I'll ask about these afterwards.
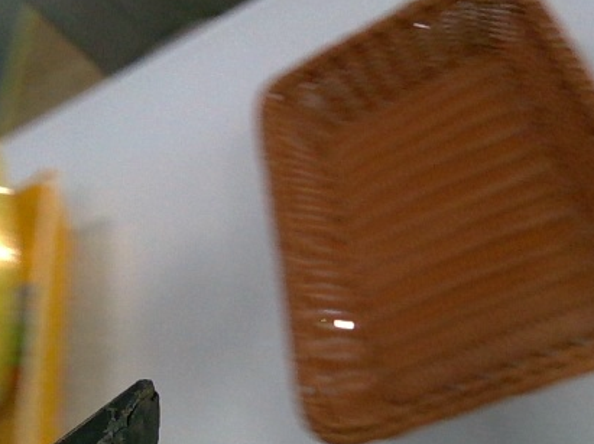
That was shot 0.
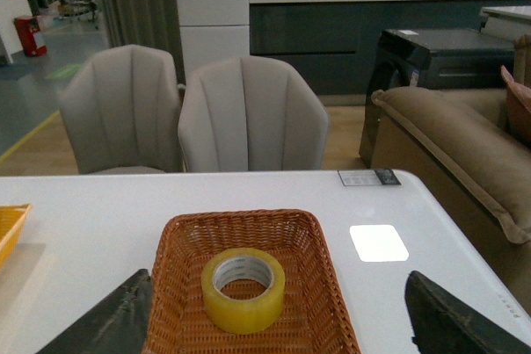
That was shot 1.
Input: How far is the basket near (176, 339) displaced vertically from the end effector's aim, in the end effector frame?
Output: Down by 29.7cm
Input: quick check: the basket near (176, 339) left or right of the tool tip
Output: Left
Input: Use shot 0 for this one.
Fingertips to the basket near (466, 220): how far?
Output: 33.4cm
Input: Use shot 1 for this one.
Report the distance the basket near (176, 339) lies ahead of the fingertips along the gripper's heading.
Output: 21.4cm
